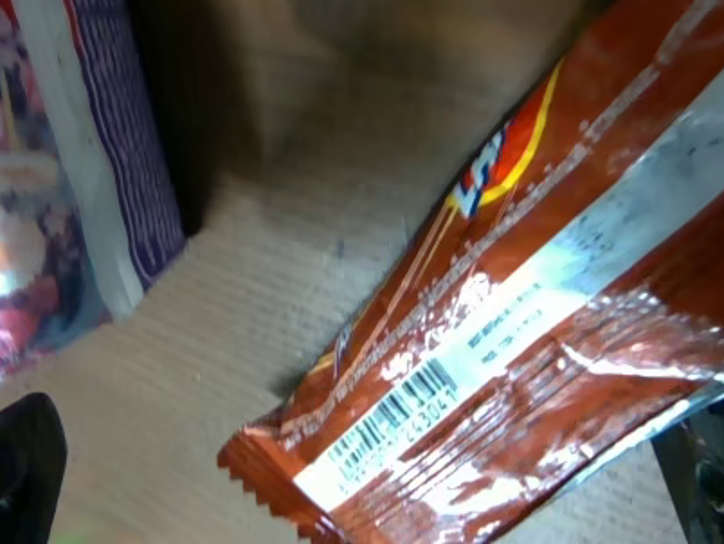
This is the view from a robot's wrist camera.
planar fingertip move to the snack wrapper at (670, 235)	Right: 4 cm, up: 4 cm.
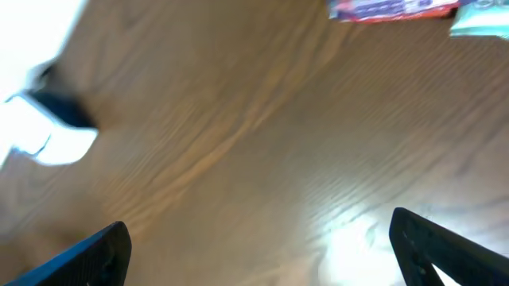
planar fingertip move to the teal packet	Right: 19 cm, up: 7 cm.
